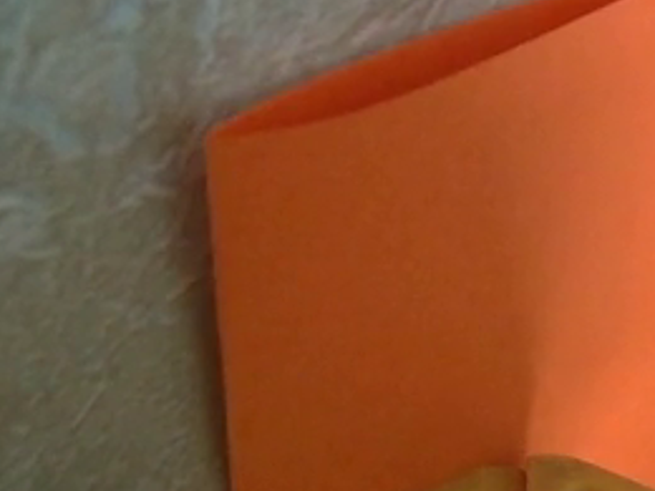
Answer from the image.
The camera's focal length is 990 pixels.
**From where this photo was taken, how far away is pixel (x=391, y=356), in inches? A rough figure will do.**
3 inches

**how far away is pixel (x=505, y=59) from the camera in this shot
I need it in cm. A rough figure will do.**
6 centimetres

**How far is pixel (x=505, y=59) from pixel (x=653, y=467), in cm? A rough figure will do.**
6 centimetres

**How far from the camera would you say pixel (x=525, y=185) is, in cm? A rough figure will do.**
7 centimetres

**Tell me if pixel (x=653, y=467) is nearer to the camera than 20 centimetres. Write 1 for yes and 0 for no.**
1

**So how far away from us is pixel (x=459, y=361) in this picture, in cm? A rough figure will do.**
8 centimetres

